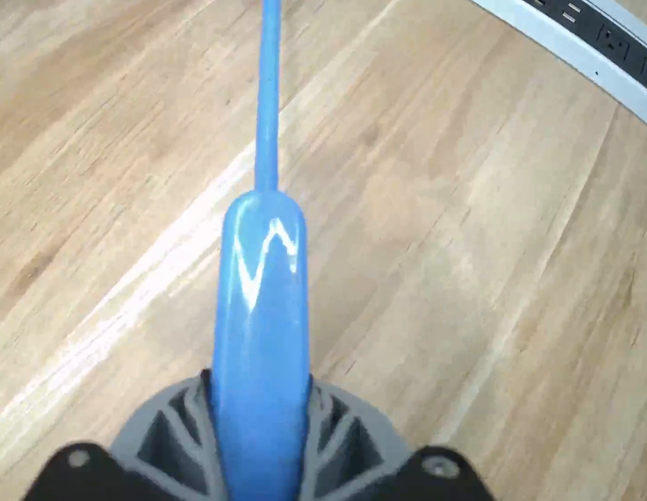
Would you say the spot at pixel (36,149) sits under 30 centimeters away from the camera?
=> yes
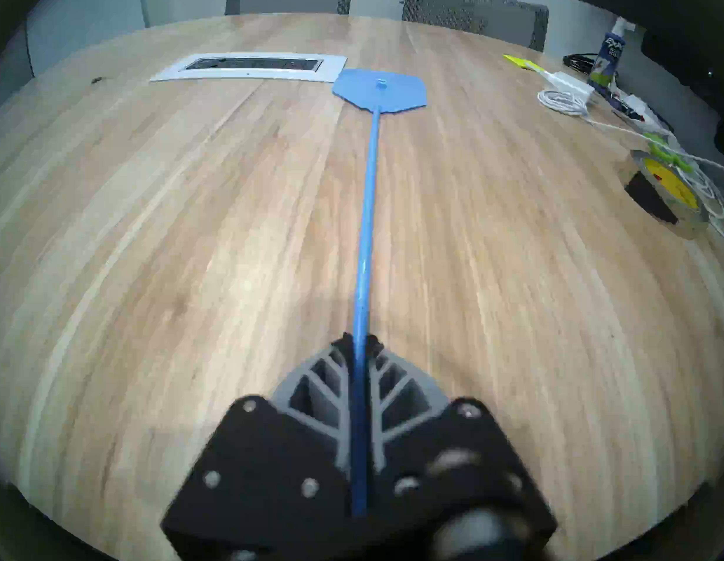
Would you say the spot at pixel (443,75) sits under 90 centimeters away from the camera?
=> yes
